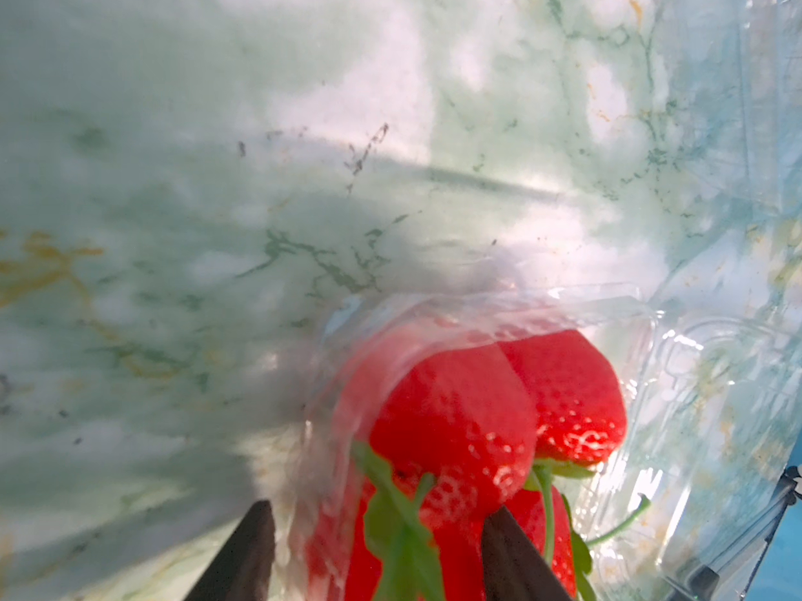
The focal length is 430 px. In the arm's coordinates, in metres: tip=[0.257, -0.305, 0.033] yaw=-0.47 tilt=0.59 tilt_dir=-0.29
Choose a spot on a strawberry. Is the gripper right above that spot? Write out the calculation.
Strawberry: at (566, 374)
Spot straight below the gripper: (369, 525)
Error right in the image ≈ 0.053 m
Error up in the image ≈ 0.022 m
Image right, in the arm's axes = (cos(yaw), sin(yaw)) = (cos(-0.47), sin(-0.47)) = (0.892, -0.453)
Image up, in the arm's axes = (-sin(yaw), cos(yaw)) = (0.453, 0.892)
Move = error right × image right + error up × image up = 0.053 × (0.892, -0.453) + 0.022 × (0.453, 0.892) = (0.057, -0.004) m
New position = tip + move = (0.257, -0.305) + (0.057, -0.004) = (0.314, -0.309) m
Distance to move = √(0.057² + (-0.004)²) = 0.057 m
Lined up (within 0.02 m)? 0.057 ≥ 0.02, so no
